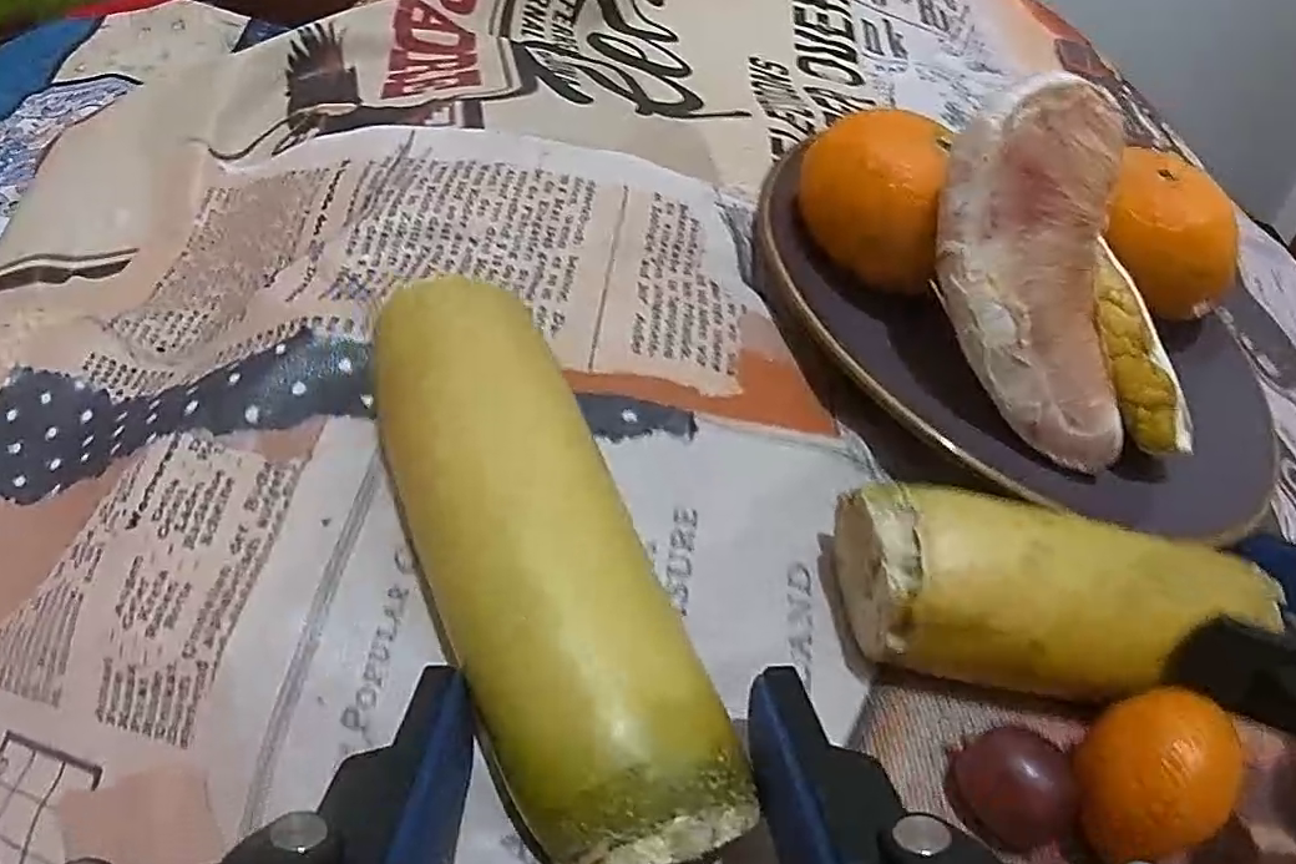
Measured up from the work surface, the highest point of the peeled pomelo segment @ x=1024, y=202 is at 8.0 cm.
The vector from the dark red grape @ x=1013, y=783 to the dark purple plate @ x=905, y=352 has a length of 12.4 cm.
